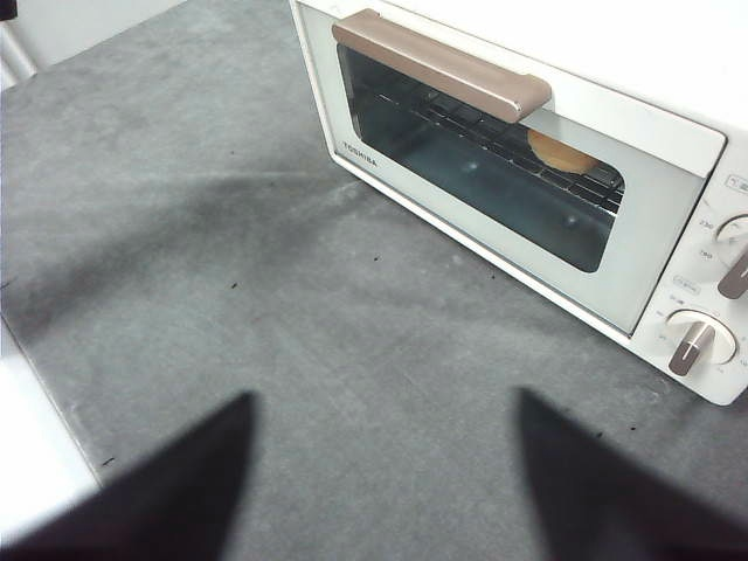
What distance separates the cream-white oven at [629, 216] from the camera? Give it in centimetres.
27.6 cm.
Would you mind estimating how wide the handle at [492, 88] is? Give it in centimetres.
2.4 cm.
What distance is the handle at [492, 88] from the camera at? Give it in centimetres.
25.0 cm.
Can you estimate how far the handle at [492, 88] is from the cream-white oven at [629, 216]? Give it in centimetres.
9.9 cm.
